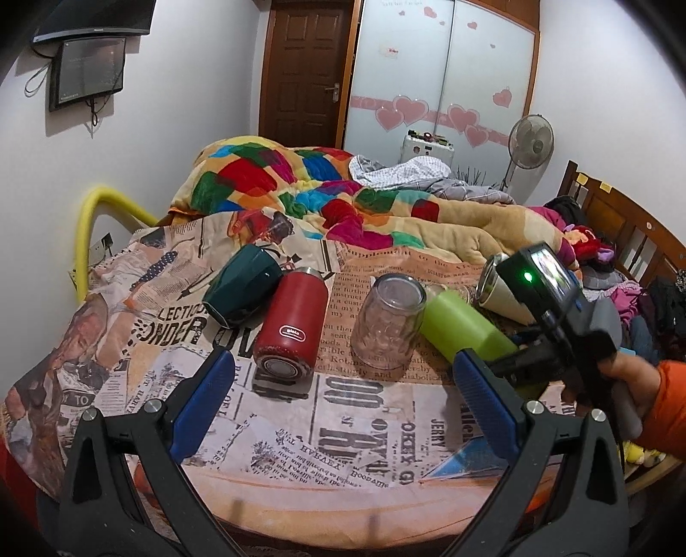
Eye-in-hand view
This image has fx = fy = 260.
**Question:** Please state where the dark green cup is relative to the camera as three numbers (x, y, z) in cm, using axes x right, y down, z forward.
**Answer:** (-10.0, -0.1, 27.7)

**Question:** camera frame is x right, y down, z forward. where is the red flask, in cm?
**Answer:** (-4.8, 5.8, 21.8)

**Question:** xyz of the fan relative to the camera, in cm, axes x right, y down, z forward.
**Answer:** (125.3, -88.6, 126.9)

